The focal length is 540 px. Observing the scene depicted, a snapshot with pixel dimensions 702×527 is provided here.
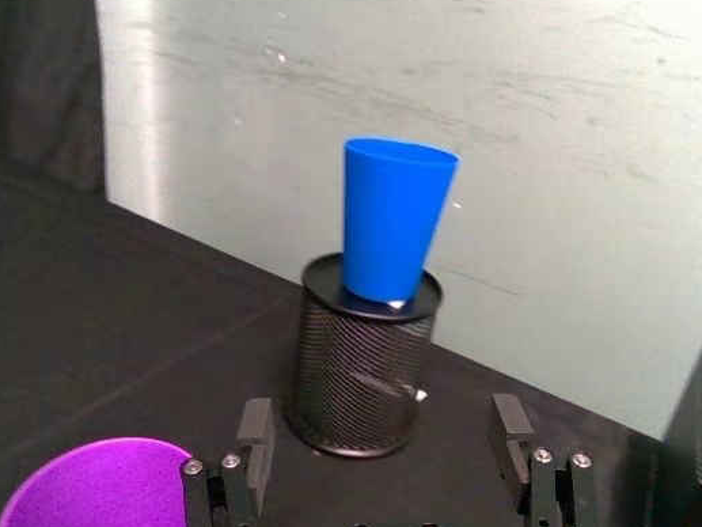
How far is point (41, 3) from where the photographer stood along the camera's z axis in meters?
0.78

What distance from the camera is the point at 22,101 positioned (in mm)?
802

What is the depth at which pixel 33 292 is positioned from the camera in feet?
1.43

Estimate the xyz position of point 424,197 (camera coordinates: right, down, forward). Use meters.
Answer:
(0.037, -0.033, 0.270)

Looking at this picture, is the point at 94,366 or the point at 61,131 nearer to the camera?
the point at 94,366

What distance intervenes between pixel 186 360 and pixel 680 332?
52.1cm

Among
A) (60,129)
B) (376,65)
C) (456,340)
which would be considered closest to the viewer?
(376,65)

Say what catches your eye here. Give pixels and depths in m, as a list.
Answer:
- blue cup (397,219): 0.274 m

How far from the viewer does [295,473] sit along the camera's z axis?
0.993 feet

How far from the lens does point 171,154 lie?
100.1 cm

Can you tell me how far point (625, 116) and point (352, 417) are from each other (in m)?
0.45

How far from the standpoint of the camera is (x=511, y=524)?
29.1 cm

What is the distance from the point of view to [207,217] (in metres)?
0.99

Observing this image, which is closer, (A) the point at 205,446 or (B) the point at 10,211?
(A) the point at 205,446

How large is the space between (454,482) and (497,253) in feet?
1.37

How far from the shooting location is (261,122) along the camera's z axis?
852 millimetres

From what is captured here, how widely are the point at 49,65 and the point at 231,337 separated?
64.8 centimetres

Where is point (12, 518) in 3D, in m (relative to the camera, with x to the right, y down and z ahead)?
(-0.105, 0.079, 0.167)
